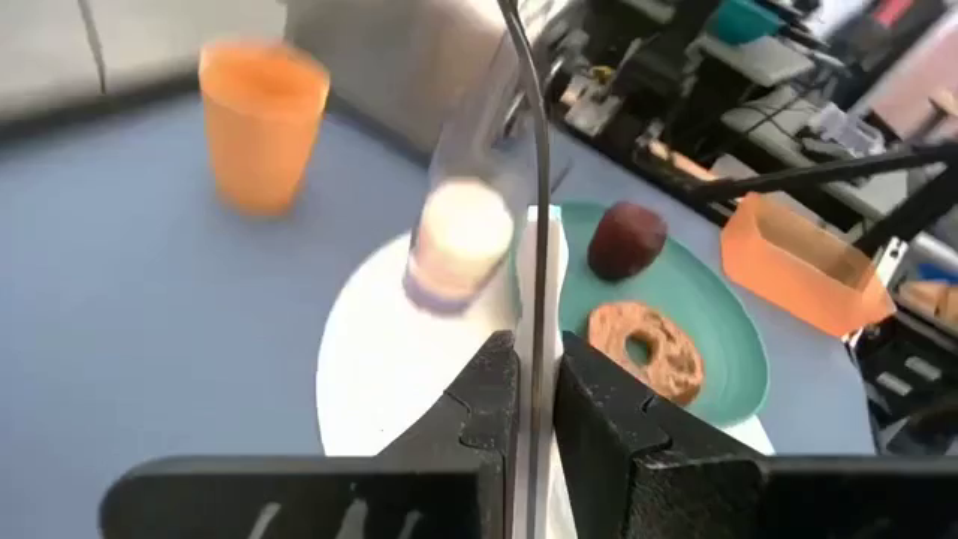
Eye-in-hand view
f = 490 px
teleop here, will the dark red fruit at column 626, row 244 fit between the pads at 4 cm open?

No

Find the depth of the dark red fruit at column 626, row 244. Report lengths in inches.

About 17.5 in

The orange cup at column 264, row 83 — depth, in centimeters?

About 35.5 cm

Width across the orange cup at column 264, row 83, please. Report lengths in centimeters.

About 7.4 cm

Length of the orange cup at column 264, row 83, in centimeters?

About 12.6 cm

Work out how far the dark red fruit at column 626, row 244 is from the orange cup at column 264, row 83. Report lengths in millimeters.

About 326 mm

